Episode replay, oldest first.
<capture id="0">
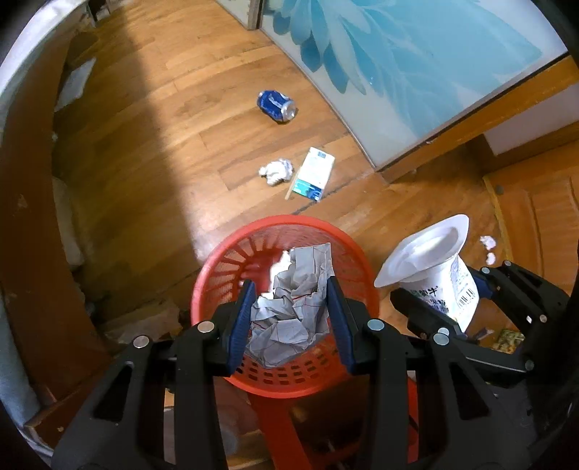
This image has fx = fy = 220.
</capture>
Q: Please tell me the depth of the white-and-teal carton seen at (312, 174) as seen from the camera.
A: Approximately 57.9 centimetres.
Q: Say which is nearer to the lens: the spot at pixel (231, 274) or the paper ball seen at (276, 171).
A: The spot at pixel (231, 274).
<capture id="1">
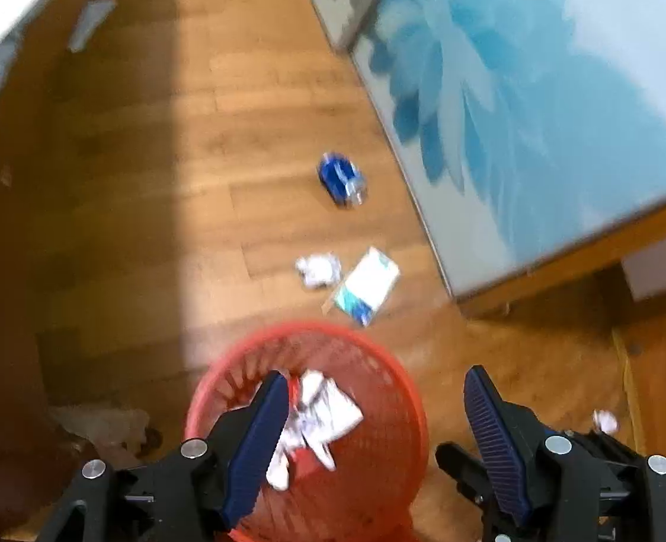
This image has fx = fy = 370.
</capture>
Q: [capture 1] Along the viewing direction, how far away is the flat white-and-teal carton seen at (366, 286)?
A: Approximately 71.2 centimetres.
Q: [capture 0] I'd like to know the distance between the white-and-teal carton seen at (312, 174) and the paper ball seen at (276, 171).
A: About 10.3 centimetres, straight-line.
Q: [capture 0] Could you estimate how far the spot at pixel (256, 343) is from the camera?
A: Roughly 11.4 centimetres from the viewpoint.
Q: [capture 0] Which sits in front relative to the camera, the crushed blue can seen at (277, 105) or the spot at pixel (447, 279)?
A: the spot at pixel (447, 279)
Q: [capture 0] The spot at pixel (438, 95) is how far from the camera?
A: The spot at pixel (438, 95) sits about 29.7 centimetres away.
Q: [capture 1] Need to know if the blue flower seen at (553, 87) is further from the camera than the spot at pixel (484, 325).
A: No.
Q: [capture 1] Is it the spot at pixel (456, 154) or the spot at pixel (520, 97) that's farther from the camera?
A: The spot at pixel (456, 154) lies farther out.
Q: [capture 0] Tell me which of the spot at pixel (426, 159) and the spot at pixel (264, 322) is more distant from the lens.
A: The farther one is the spot at pixel (426, 159).
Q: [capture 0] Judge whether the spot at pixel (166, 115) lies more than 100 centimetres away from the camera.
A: No.
